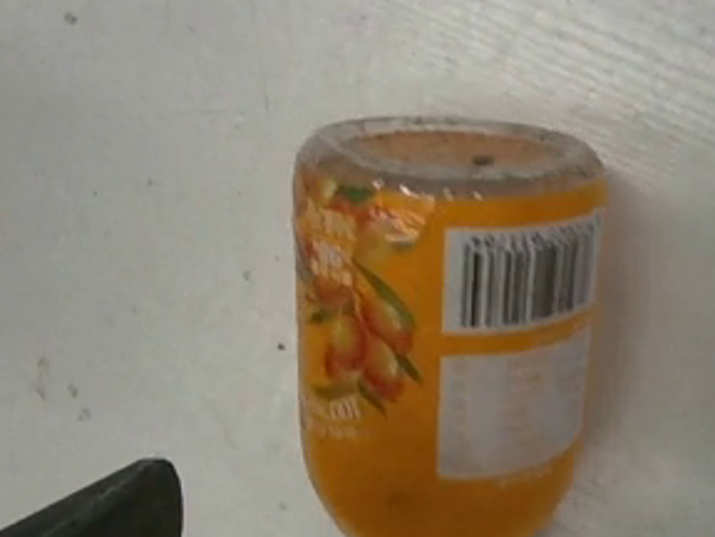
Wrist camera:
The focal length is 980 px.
Camera-to-orange bottle range?
Answer: 0.171 metres
To pick up the black barcode, how wide is it across?
Answer: 0.018 metres
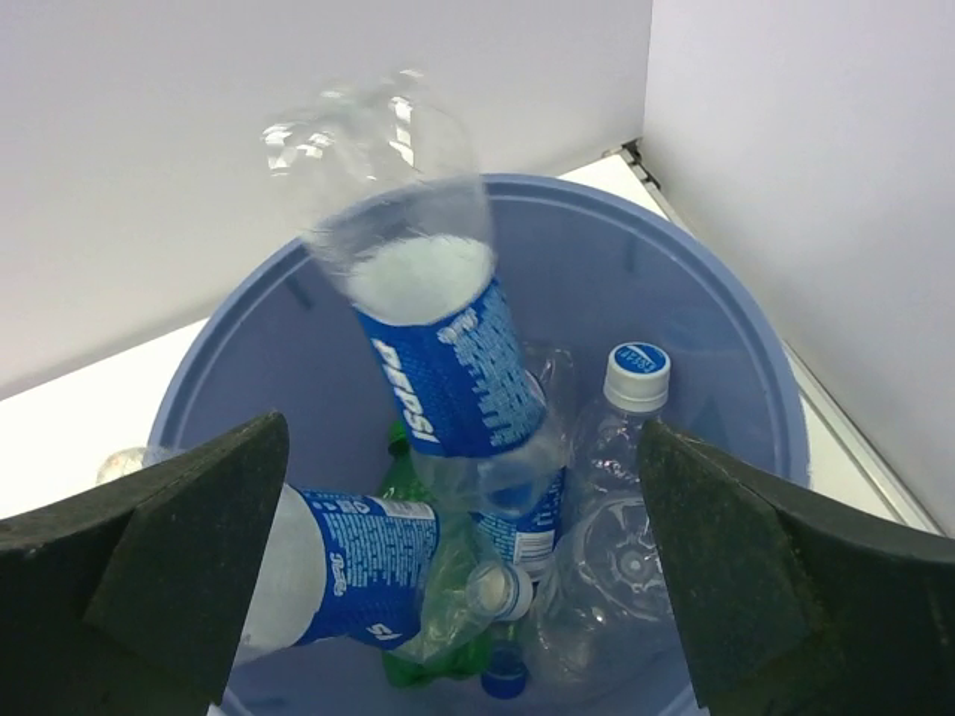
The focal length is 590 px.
Camera-to-blue bin range?
Answer: 0.281 metres
To pick up the white cap @ (637, 366), how wide is it across?
Answer: 0.028 metres
